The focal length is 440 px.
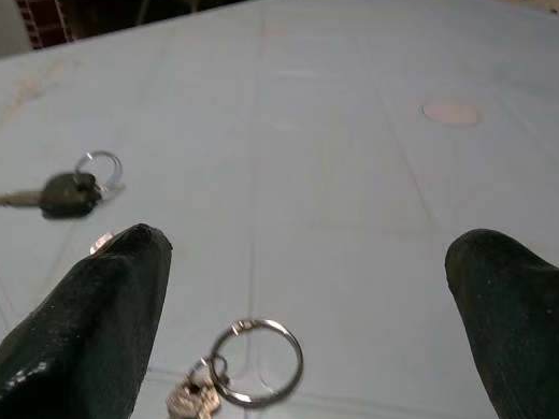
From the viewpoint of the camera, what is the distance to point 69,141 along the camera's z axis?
345 millimetres

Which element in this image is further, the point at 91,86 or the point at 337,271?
the point at 91,86

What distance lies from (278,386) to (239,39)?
17.67 inches

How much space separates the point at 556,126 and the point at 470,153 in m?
0.10

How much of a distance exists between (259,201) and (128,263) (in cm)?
21.5

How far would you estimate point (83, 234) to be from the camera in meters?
0.26

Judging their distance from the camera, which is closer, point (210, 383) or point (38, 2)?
point (210, 383)

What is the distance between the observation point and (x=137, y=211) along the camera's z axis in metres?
0.28

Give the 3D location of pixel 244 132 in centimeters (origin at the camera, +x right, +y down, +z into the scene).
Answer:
(-3.0, -6.3, 36.1)

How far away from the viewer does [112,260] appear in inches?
3.02

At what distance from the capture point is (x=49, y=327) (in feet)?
0.20

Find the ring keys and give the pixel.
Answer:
[238,372]

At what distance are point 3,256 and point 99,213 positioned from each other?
5.9 centimetres

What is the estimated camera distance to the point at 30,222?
10.67 inches

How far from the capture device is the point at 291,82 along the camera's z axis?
1.451 ft

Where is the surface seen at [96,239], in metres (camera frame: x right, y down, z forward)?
(-0.112, 0.018, 0.261)

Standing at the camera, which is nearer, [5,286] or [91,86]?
[5,286]

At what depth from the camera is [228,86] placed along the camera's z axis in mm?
430
